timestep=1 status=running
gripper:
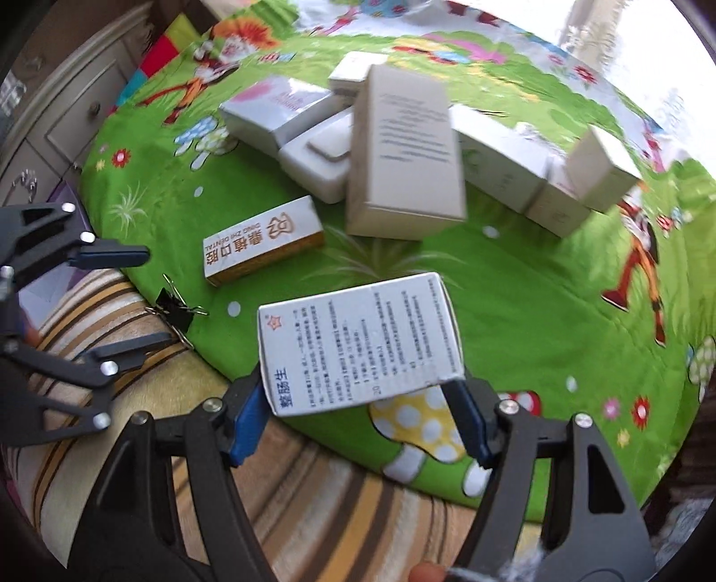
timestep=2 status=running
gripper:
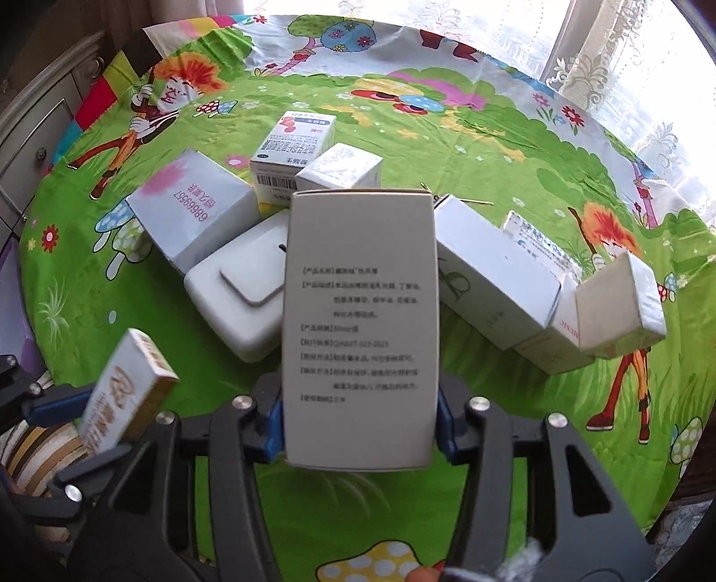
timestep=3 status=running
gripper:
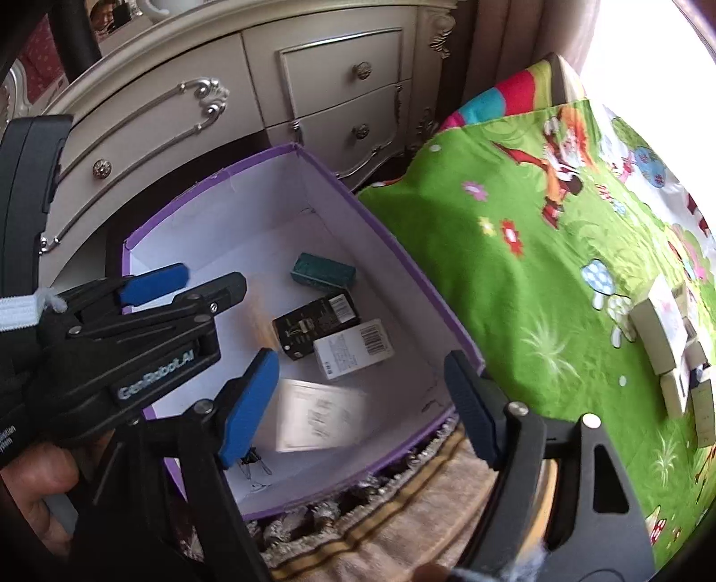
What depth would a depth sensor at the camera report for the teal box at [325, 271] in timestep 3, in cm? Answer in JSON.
{"estimate_cm": 29.8}
